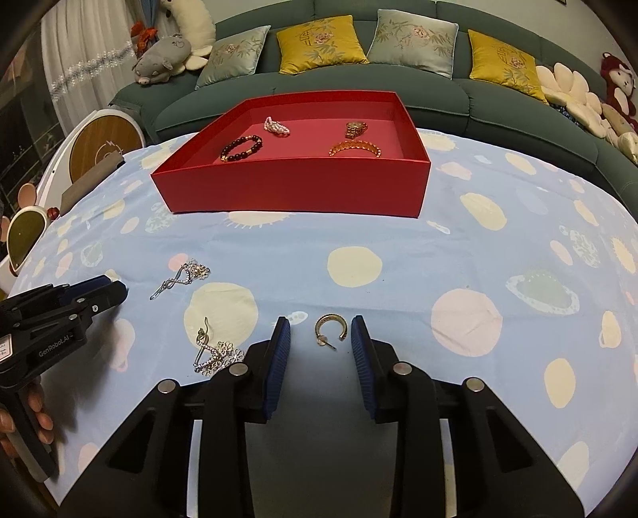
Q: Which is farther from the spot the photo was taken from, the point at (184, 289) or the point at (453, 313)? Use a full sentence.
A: When the point at (184, 289) and the point at (453, 313) are compared by camera distance, the farther is the point at (184, 289).
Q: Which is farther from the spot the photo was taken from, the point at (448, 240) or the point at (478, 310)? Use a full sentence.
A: When the point at (448, 240) and the point at (478, 310) are compared by camera distance, the farther is the point at (448, 240).
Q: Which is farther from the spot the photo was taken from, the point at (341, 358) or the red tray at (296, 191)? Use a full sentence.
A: When the point at (341, 358) and the red tray at (296, 191) are compared by camera distance, the farther is the red tray at (296, 191).
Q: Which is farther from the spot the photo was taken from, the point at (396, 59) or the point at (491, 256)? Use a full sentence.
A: When the point at (396, 59) and the point at (491, 256) are compared by camera distance, the farther is the point at (396, 59).
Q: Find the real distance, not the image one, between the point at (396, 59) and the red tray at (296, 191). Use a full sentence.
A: A straight line from the point at (396, 59) to the red tray at (296, 191) would be 114.4 cm long.
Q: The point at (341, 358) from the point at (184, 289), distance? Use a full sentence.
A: The segment joining the point at (341, 358) and the point at (184, 289) has a length of 11.9 cm.
